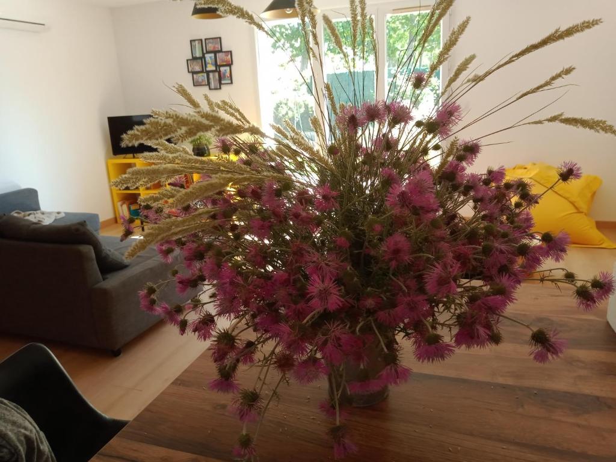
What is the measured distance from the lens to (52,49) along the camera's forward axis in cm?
486

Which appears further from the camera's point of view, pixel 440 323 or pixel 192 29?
pixel 192 29

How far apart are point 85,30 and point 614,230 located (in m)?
6.05

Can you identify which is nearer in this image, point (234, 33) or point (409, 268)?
point (409, 268)

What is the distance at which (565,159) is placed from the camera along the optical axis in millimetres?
4383

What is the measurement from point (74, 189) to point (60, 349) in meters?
2.96

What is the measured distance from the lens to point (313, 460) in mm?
754

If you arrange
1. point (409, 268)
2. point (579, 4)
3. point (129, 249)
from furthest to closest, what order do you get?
point (579, 4) > point (409, 268) > point (129, 249)

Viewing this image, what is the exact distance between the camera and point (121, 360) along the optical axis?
2631mm

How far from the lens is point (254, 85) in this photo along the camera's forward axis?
5.31 metres

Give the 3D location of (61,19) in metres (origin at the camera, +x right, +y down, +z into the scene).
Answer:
(-2.65, -2.27, 4.93)

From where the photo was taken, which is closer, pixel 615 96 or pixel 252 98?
pixel 615 96

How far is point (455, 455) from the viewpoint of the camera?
0.74m

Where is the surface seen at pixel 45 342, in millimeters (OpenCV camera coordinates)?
(-1630, 693, 2850)

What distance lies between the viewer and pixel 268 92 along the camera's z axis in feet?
17.6

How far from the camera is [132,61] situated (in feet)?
19.0

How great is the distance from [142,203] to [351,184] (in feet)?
1.20

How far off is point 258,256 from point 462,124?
4510mm

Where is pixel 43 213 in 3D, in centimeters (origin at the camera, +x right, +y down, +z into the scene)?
(-227, -15, 394)

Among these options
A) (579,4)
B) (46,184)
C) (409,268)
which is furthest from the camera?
(46,184)

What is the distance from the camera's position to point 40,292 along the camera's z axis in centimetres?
262

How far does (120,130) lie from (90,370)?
3.70 m

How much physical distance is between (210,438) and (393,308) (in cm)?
43
